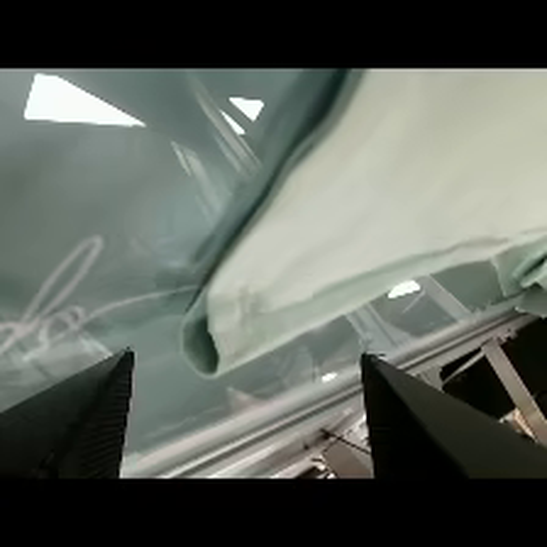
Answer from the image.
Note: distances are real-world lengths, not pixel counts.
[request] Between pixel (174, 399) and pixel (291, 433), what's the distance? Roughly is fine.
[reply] roughly 19 cm
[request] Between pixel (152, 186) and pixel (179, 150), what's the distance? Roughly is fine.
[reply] roughly 1 cm
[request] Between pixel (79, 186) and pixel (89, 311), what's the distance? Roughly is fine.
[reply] roughly 5 cm
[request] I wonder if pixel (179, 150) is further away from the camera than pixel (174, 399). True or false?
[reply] False
